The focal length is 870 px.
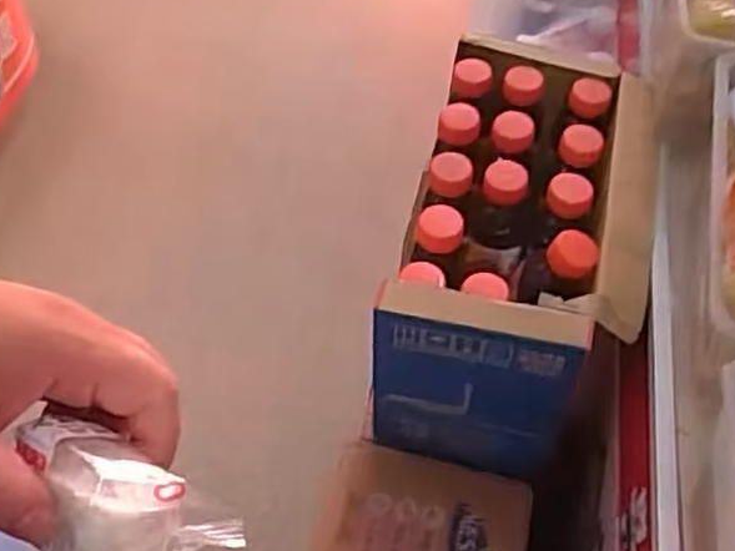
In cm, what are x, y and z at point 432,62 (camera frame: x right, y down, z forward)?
(15.0, -49.1, 200.2)

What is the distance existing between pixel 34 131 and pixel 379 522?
147.4 cm

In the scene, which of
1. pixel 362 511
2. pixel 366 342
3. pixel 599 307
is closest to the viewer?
pixel 599 307

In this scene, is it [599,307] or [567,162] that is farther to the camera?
[567,162]

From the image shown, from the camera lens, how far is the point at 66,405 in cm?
32.1

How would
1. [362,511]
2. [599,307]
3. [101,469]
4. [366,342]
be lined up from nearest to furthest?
[101,469] → [599,307] → [362,511] → [366,342]

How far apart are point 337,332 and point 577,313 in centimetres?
116.2

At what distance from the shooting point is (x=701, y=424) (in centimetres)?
65.0

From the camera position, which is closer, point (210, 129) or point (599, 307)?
point (599, 307)

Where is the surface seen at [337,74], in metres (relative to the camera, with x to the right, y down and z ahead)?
(-0.069, -0.463, 1.995)

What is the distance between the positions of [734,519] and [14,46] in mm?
1601

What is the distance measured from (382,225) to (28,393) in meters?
1.57

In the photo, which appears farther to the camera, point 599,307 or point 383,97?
point 383,97

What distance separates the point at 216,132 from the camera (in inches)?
76.63

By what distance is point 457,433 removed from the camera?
31.67 inches

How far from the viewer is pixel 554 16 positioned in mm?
1116

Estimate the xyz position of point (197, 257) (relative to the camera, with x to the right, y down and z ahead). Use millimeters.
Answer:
(-376, -40, 1930)

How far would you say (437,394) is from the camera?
753 millimetres

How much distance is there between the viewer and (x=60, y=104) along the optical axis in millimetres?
1943

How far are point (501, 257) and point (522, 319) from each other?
0.471 feet

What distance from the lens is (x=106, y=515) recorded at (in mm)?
288

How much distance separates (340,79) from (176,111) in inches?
15.14

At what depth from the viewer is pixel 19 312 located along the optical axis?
31.0 centimetres
